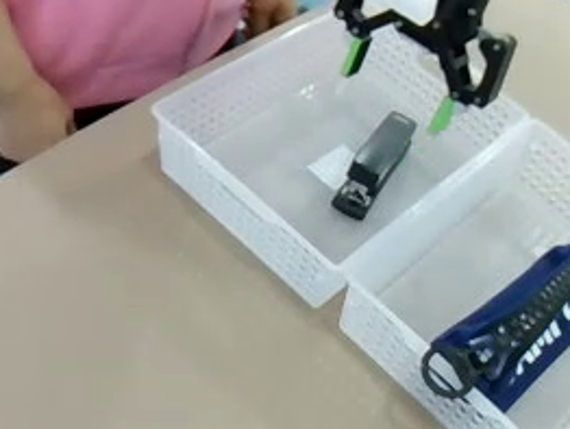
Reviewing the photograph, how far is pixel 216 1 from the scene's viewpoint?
85.4 centimetres

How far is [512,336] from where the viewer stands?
0.554 m

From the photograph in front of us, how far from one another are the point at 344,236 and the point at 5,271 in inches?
11.43

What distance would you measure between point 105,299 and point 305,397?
17.5 centimetres

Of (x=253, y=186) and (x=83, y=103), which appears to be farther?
(x=83, y=103)

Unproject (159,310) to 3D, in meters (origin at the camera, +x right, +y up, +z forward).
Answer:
(-0.098, -0.075, 0.612)

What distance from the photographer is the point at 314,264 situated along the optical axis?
593mm

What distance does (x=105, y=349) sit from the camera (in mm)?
581

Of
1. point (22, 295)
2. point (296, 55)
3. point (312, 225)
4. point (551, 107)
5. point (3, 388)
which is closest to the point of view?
point (3, 388)

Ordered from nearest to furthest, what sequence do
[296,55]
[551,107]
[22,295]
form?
1. [22,295]
2. [296,55]
3. [551,107]

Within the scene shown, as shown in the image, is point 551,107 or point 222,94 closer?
point 222,94

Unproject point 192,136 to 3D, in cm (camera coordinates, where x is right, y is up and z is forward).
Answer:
(-8.1, 7.0, 69.8)

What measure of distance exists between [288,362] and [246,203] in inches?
4.99

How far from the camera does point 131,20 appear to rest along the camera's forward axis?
789mm

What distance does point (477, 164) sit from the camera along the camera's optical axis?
677 mm

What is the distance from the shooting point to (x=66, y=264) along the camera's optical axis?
62.2cm

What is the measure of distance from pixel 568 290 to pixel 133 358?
1.105 ft

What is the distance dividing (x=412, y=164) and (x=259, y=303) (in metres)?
0.228

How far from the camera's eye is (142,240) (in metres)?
0.650

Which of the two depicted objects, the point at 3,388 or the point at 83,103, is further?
the point at 83,103

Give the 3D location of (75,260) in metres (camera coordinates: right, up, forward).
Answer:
(-0.170, -0.036, 0.625)

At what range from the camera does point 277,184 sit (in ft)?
2.341

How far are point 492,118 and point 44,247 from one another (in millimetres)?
436
